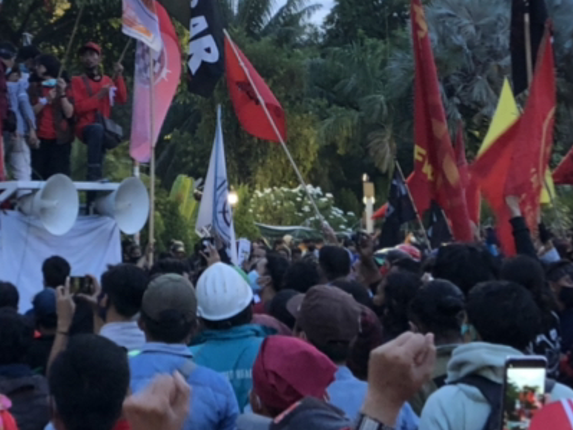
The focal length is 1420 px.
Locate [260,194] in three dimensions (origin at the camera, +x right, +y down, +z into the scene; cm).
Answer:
(-58, -44, 3116)

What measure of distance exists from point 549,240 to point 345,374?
24.9ft

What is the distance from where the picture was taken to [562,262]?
31.7 feet

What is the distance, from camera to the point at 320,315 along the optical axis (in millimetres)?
5051

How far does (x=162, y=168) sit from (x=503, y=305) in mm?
32547

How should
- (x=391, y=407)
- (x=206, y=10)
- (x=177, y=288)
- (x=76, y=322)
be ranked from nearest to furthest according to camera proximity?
(x=391, y=407) < (x=177, y=288) < (x=76, y=322) < (x=206, y=10)

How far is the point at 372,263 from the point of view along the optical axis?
383 inches

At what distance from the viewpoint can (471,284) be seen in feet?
20.4

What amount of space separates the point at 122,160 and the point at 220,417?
26.4 m

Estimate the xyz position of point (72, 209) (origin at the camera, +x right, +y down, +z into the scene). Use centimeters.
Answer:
(-214, -6, 1412)

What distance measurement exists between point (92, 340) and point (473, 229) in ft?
22.9

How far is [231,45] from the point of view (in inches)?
531

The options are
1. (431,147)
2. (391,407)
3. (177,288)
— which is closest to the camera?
(391,407)

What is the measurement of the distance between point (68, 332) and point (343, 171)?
36104mm

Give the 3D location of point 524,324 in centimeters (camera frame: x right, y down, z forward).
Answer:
(76, 35, 457)

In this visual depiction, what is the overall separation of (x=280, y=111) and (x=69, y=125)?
281 centimetres

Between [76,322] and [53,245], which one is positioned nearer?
[76,322]

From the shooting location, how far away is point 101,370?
12.1ft

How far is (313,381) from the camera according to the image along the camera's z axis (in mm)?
3935

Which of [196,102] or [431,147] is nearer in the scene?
[431,147]

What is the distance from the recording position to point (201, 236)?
18628mm

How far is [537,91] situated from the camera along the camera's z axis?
35.3 ft
